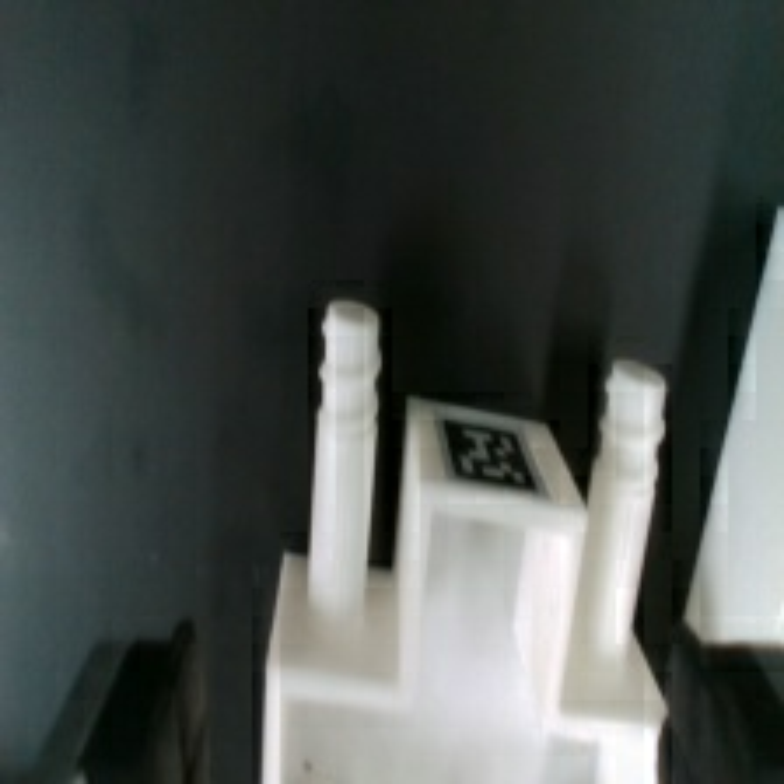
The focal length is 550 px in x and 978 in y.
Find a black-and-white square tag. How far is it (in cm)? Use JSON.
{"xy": [481, 453], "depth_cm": 13.7}
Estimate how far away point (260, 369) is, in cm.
14.7
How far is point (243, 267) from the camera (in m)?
0.142
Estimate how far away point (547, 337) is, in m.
0.150
